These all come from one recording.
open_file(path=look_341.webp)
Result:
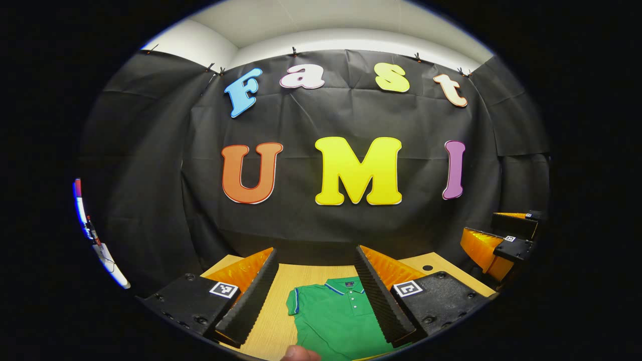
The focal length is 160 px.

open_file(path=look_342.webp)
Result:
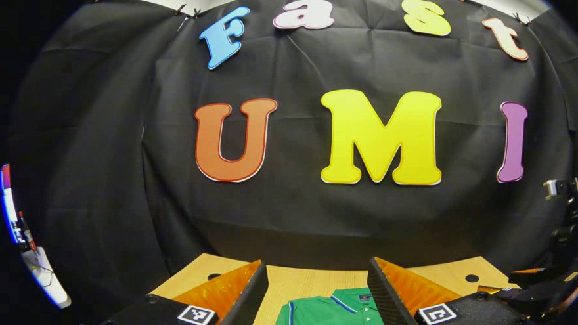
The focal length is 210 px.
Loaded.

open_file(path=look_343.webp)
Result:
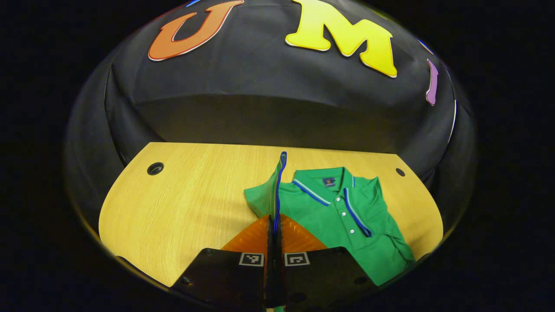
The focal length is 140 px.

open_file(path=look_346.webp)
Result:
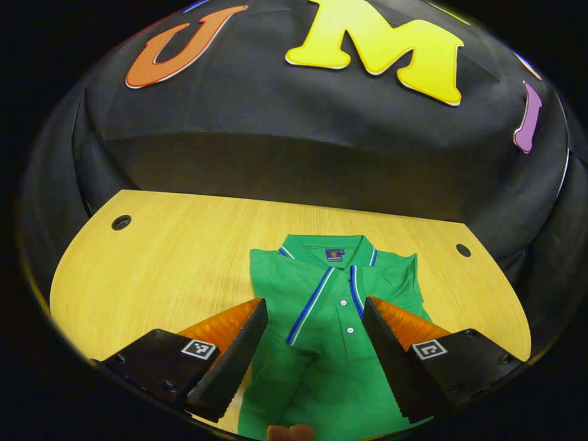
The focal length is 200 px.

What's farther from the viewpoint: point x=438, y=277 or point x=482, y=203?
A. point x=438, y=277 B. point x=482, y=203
B.
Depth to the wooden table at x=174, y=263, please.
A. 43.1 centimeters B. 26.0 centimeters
B.
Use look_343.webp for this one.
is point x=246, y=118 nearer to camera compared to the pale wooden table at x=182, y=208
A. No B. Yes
A.
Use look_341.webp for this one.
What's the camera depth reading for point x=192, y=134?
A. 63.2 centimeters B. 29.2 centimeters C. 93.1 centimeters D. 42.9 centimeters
A.
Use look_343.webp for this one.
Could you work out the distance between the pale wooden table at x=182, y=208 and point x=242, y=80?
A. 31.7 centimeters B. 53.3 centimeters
A.
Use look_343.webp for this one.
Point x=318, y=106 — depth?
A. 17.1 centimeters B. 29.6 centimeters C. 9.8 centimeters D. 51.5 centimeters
B.
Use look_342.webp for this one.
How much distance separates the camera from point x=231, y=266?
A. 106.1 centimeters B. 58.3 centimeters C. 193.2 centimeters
B.
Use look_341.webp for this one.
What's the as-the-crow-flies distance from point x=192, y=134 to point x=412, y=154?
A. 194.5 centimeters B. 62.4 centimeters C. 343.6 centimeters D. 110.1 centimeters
D.
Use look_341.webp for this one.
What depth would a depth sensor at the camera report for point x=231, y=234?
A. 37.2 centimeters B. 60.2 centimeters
B.
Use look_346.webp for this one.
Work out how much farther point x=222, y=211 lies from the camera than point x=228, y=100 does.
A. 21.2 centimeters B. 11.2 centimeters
B.
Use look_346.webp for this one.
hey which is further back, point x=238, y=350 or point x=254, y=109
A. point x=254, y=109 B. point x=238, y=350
A.
